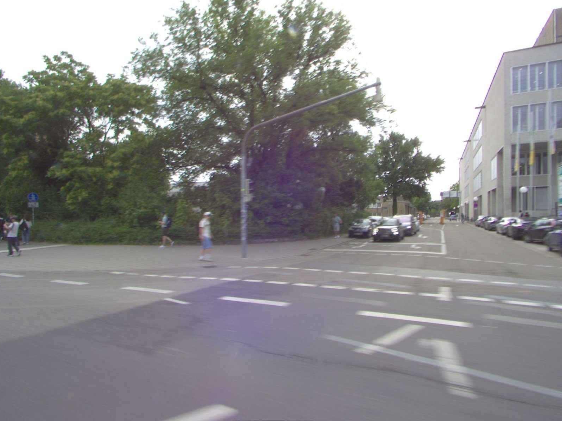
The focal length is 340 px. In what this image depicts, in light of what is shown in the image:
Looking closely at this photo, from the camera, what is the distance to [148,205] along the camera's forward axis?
1904cm

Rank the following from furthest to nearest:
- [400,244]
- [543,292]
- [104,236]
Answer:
1. [400,244]
2. [104,236]
3. [543,292]

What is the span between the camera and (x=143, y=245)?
17.8 meters

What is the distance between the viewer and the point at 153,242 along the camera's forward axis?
18465 millimetres

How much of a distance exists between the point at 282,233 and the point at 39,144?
18.1 meters

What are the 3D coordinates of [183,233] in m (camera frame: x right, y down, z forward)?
(-5.41, 1.24, 18.95)

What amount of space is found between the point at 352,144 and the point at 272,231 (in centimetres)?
883

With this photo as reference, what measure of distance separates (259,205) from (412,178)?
5191cm

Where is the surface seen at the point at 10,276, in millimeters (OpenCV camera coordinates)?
(-7765, 1827, 9652)

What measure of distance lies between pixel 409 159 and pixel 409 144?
3006 millimetres

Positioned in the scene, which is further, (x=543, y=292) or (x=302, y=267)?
(x=302, y=267)

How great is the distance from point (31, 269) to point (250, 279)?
7.72m

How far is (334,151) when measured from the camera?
26937 mm

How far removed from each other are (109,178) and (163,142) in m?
6.62

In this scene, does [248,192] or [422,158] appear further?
[422,158]

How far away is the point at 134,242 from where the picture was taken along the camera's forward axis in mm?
18309

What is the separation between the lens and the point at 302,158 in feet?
85.3

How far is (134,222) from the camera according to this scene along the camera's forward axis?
19.2 metres

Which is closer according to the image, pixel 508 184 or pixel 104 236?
pixel 104 236

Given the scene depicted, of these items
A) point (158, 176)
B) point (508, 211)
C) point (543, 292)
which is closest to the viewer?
point (543, 292)

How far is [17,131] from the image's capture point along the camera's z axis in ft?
73.0

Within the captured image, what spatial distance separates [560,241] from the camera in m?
14.5

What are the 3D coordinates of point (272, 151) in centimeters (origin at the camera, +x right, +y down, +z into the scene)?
(-58, -380, 2324)
